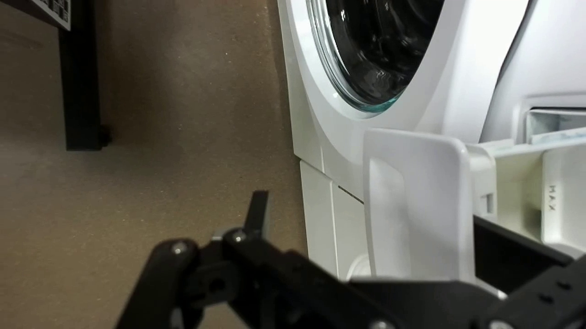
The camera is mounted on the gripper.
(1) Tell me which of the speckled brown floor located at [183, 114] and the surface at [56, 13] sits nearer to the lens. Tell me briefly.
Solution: The closer one is the surface at [56, 13].
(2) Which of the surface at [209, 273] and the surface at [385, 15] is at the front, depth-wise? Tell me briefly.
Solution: The surface at [209, 273].
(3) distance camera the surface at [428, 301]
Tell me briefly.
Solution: That's 8.8 cm.
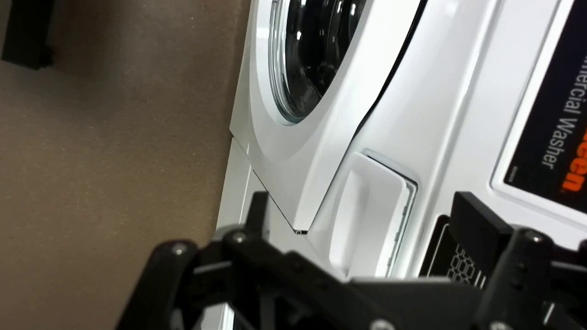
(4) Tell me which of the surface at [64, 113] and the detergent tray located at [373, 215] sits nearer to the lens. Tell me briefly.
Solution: The closer one is the detergent tray located at [373, 215].
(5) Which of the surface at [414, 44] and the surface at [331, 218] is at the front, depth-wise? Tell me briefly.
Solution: The surface at [414, 44].
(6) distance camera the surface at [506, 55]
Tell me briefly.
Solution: That's 23.6 cm.
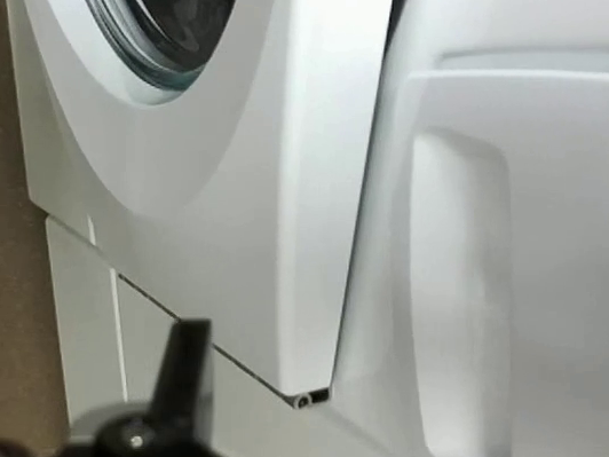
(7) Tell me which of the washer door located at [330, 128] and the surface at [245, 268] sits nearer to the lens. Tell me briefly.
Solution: The closer one is the washer door located at [330, 128].
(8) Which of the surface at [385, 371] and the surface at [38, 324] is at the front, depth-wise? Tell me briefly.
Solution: The surface at [385, 371].
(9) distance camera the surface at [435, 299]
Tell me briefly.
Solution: That's 26.6 cm.
